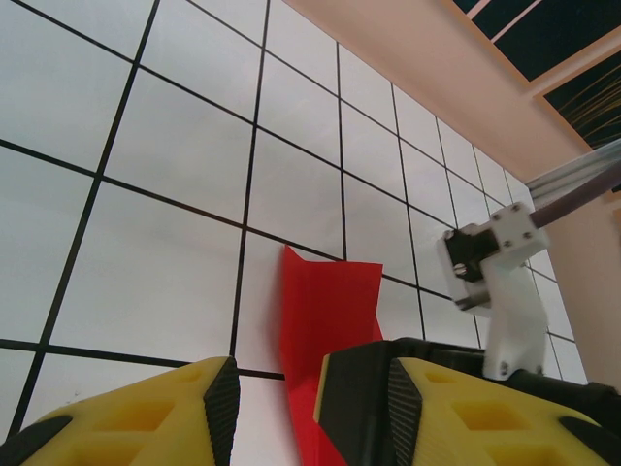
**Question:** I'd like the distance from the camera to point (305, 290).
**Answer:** Looks like 0.288 m.

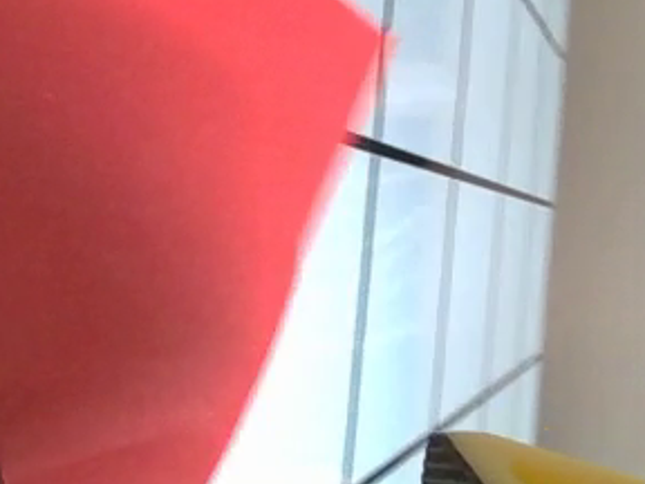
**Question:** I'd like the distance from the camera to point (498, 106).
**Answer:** Looks like 0.424 m.

